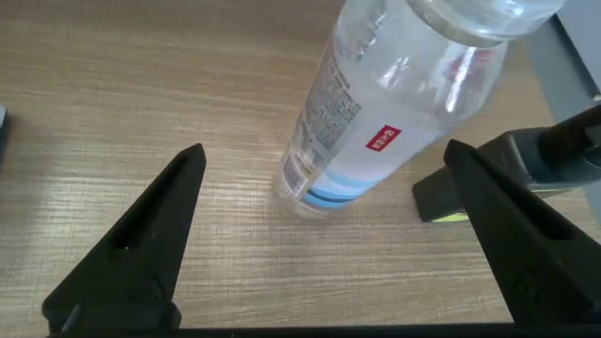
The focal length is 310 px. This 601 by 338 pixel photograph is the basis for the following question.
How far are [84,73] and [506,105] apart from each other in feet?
1.359

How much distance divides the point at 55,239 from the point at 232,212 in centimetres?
11.5

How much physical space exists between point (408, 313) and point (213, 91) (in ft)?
0.792

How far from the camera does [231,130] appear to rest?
25.7 centimetres

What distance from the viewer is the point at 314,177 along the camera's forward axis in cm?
16.8

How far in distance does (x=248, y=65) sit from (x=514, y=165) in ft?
0.738

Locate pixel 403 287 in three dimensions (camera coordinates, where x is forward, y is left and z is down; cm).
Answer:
(24.2, -8.3, 9.5)

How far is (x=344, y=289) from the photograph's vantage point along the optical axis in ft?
0.761

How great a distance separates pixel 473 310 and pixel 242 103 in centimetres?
26.1

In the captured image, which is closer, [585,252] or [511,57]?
[585,252]

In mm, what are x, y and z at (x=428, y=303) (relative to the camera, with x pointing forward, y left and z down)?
(243, -103, 109)

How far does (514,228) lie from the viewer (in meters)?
0.083

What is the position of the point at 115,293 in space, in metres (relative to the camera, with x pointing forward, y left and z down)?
(0.064, 0.039, 0.027)

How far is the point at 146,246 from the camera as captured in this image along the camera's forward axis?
76mm

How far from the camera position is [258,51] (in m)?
0.296

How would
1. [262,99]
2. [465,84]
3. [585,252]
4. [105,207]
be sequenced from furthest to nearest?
1. [262,99]
2. [105,207]
3. [465,84]
4. [585,252]

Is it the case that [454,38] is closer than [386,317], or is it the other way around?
[454,38]

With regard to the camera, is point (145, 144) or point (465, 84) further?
point (145, 144)

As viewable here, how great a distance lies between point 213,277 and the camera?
0.214 metres

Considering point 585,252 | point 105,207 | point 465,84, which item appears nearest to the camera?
point 585,252

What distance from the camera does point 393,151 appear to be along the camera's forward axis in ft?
0.417

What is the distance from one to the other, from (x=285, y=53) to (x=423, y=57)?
0.229 meters

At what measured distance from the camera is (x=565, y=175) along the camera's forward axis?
0.541 ft
